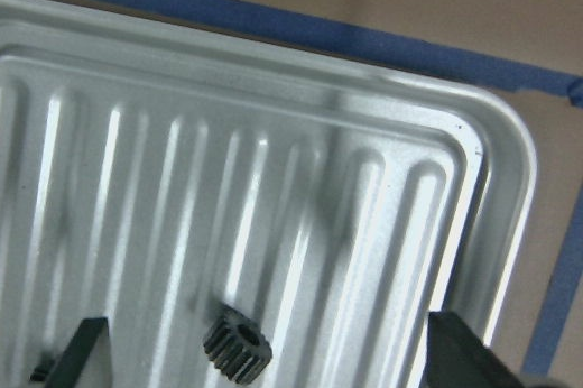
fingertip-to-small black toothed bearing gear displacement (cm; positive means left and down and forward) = 0.8, 1.0, 0.6
